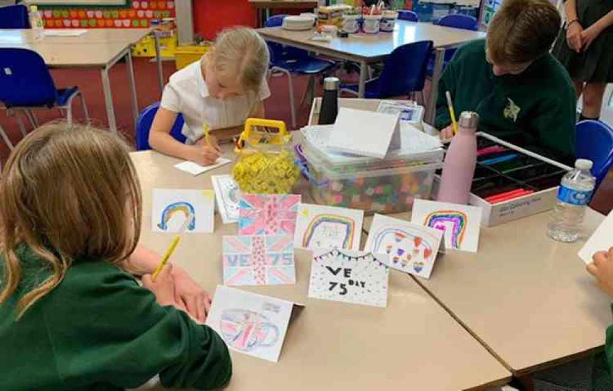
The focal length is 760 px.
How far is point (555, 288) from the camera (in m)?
1.634
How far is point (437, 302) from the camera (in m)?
1.579
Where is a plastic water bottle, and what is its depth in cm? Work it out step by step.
Pixel: (572, 202)
Edge pixels: (559, 240), (586, 159)
Size in pixels = √((586 − 559)² + (240 − 159)²) = 85 px
True size ≈ 20.4 cm
Depth = focal length × true size / size in pixels = 760 × 20.4 / 85 = 182.4 cm
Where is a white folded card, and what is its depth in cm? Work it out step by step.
Pixel: (365, 133)
Edge pixels: (331, 133), (399, 133)
Size in pixels = 399 − 331 = 68 px
True size ≈ 16.0 cm
Depth = focal length × true size / size in pixels = 760 × 16.0 / 68 = 178.8 cm
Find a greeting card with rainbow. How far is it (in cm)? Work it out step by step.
Pixel: (450, 222)
Edge pixels: (413, 205), (478, 236)
Size in pixels = √((478 − 413)² + (236 − 205)²) = 72 px
True size ≈ 16.8 cm
Depth = focal length × true size / size in pixels = 760 × 16.8 / 72 = 177.3 cm
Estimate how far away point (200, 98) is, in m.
2.373
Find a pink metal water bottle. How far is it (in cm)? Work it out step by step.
Pixel: (460, 161)
Edge pixels: (452, 202), (471, 111)
Size in pixels = √((471 − 452)² + (202 − 111)²) = 93 px
True size ≈ 22.0 cm
Depth = focal length × true size / size in pixels = 760 × 22.0 / 93 = 179.8 cm
